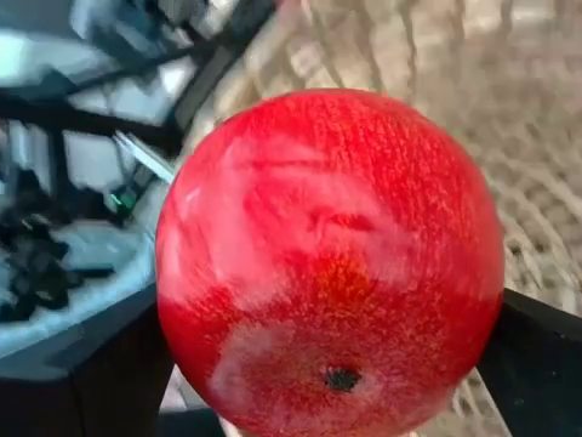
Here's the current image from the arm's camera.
1. What's the length of the vector from the red apple at pixel (326,254) to the spot at pixel (513,266)? Tell me briefly.
Close to 27.7 centimetres.
2. What's the length of the vector from the spot at pixel (21,81) to the spot at pixel (372,295)? Tell me briefly.
Close to 56.9 centimetres.
3. What's the length of the vector from the spot at pixel (440,251) to the spot at pixel (364,245)? Tell me briefly.
Close to 1.4 centimetres.
4. What's the length of the vector from the spot at pixel (392,196) to the spot at pixel (517,223)? Tell me briefly.
Close to 26.8 centimetres.
5. Looking at this photo, what's the depth of the spot at pixel (517,223)? Tell me briefly.
Around 29.0 centimetres.
6. How far into the scene is the spot at pixel (513,266), counting from the camera? Tell me briefly.
Somewhere near 29.1 centimetres.
7. If you measured from the camera, how much farther would the spot at pixel (21,81) be than the spot at pixel (364,245)? Tell me briefly.
That's about 41.2 centimetres.
8. Tell me how far into the scene the red apple at pixel (326,254) sits, measured from the camera. Tell me briefly.
It's 6.6 centimetres away.
